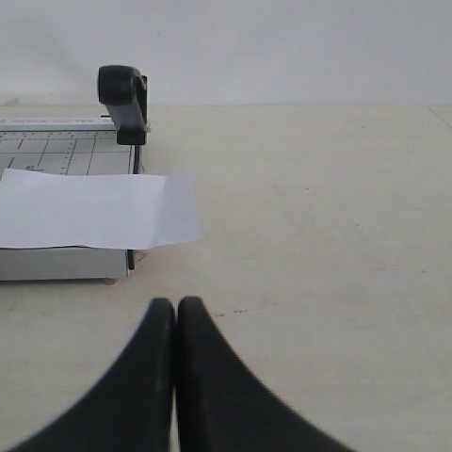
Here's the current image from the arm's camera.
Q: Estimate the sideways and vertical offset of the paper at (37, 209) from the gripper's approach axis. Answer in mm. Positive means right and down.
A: (-116, 68)
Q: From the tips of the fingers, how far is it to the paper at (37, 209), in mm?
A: 305
